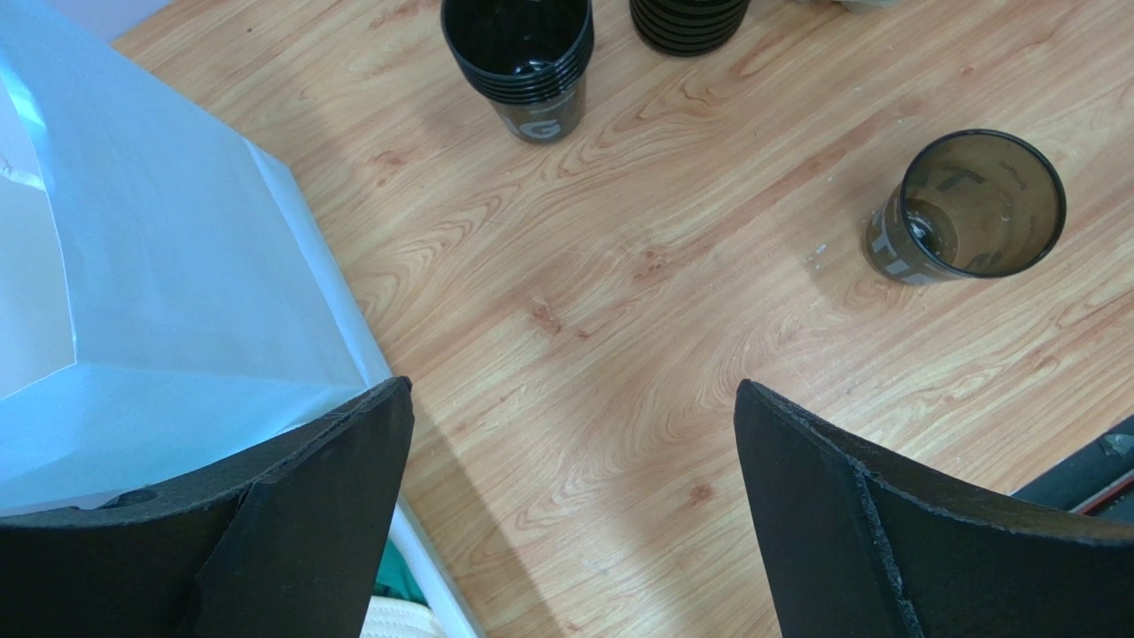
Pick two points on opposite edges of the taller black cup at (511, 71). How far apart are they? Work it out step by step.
Physical span ≈ 7.5 cm
Opposite edges: (462, 71), (585, 71)
Apparent span = 585 - 462 = 123 px
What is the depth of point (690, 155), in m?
0.441
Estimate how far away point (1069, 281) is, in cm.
40.5
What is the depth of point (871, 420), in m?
0.406
